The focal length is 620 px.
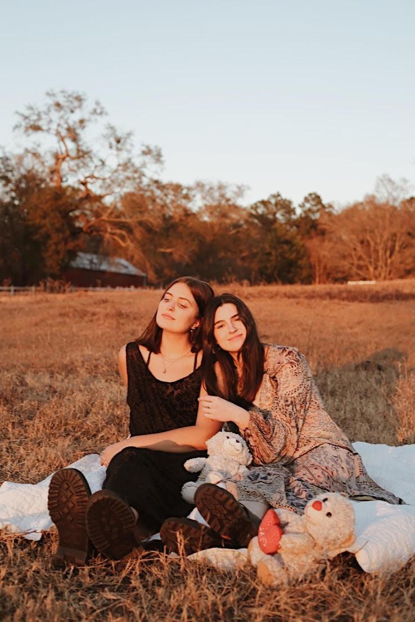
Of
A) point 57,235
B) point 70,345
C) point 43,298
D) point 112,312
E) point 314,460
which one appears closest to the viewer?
point 314,460

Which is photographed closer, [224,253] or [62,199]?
[62,199]

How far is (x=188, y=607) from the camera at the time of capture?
248cm

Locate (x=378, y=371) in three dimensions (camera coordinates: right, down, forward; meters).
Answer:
(2.25, 0.80, 8.18)

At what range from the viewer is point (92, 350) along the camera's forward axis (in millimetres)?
9531

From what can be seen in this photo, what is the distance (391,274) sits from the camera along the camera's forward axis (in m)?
39.2

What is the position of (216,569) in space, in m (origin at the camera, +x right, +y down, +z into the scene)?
(0.04, 1.17, 2.81)

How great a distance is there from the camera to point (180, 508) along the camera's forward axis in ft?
11.2

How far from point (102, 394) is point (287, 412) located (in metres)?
3.21

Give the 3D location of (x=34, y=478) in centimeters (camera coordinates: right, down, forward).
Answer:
(-120, 117, 432)

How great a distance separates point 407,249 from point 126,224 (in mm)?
17773

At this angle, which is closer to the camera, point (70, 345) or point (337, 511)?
point (337, 511)

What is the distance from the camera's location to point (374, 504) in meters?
3.26

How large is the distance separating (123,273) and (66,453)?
41.8m

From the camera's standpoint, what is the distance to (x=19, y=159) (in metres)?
35.0

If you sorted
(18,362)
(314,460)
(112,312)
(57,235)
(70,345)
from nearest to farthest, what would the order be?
(314,460) → (18,362) → (70,345) → (112,312) → (57,235)

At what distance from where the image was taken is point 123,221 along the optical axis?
117 ft

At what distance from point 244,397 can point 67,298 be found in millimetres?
16780

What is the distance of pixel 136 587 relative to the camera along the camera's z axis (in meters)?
2.73

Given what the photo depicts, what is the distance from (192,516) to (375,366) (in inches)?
223

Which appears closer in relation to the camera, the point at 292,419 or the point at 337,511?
the point at 337,511

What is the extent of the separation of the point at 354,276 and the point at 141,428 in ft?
130

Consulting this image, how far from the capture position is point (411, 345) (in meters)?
10.6
